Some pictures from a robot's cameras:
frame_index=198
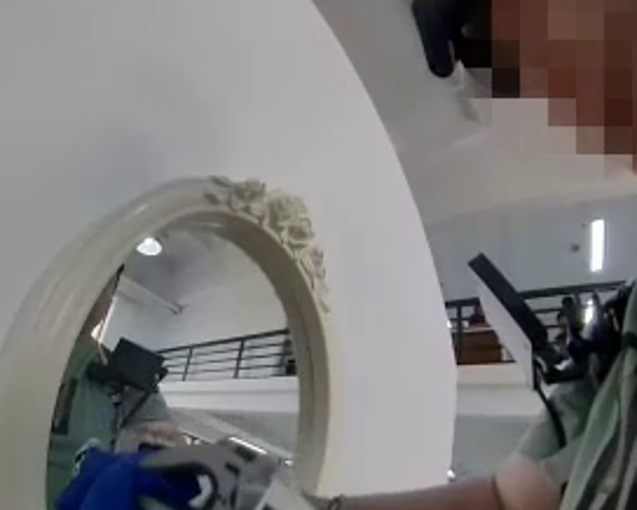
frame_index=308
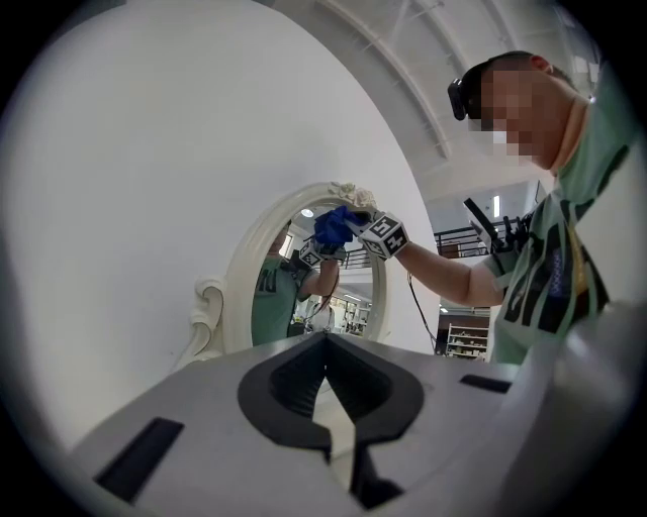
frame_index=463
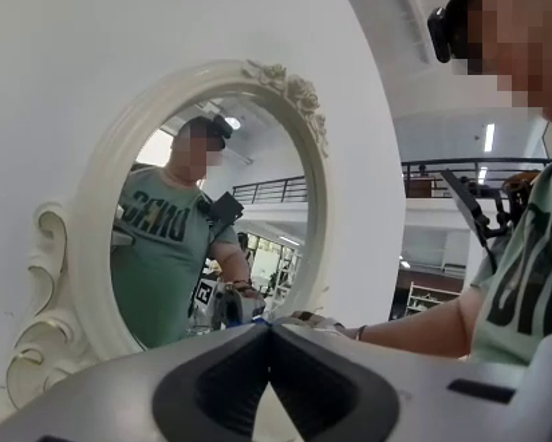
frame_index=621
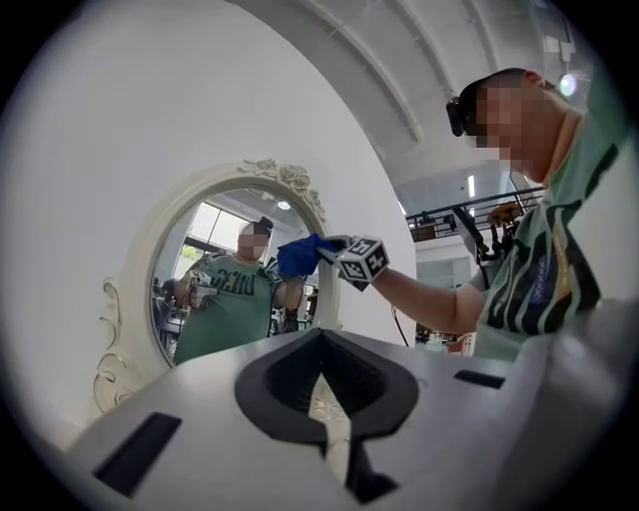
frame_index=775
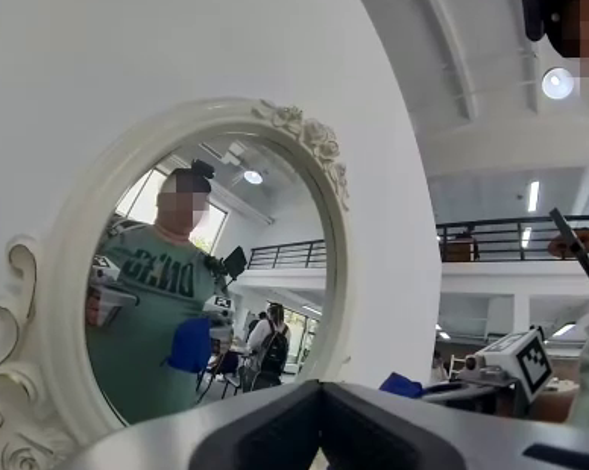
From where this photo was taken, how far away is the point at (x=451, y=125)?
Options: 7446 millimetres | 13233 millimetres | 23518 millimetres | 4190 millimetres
4190 millimetres
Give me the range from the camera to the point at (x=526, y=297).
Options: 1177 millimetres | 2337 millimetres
2337 millimetres
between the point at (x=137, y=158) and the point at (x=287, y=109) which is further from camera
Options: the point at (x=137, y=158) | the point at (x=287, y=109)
the point at (x=287, y=109)
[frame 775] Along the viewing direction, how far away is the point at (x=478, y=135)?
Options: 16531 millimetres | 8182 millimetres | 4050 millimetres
4050 millimetres
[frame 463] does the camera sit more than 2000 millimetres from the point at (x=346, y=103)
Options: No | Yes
No
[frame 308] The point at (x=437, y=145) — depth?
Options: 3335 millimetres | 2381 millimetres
3335 millimetres
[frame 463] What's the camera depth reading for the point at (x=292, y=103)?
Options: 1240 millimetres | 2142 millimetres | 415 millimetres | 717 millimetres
415 millimetres
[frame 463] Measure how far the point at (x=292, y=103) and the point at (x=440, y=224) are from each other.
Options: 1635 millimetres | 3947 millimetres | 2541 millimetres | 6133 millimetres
3947 millimetres
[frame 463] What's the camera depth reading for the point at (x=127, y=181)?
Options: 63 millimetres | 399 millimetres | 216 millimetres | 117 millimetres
216 millimetres
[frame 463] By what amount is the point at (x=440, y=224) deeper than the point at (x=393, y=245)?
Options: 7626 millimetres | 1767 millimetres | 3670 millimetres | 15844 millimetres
1767 millimetres
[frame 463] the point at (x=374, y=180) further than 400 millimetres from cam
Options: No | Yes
Yes
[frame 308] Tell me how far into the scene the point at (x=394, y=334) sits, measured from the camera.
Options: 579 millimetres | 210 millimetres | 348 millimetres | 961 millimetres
579 millimetres
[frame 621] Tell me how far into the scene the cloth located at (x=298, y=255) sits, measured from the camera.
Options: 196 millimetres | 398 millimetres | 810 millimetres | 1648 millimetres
398 millimetres
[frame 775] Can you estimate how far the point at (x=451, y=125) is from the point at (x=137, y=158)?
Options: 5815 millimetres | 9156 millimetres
5815 millimetres
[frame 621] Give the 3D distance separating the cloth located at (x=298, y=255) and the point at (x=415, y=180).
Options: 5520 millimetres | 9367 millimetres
5520 millimetres
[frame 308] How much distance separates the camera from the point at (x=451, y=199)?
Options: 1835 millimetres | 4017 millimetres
4017 millimetres
